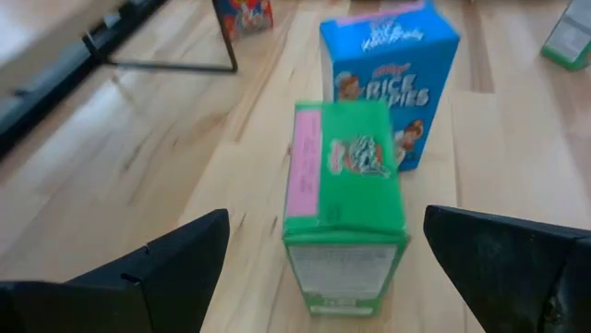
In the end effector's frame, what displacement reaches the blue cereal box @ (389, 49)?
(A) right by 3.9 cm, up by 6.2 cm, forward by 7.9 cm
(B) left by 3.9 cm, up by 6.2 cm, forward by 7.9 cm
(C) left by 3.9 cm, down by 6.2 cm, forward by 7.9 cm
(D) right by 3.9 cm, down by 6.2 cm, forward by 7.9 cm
(A) right by 3.9 cm, up by 6.2 cm, forward by 7.9 cm
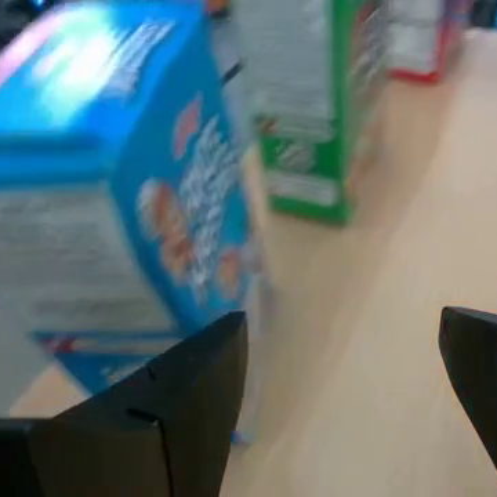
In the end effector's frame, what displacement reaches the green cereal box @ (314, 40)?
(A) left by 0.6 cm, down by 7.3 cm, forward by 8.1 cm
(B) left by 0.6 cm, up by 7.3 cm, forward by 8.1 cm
(B) left by 0.6 cm, up by 7.3 cm, forward by 8.1 cm
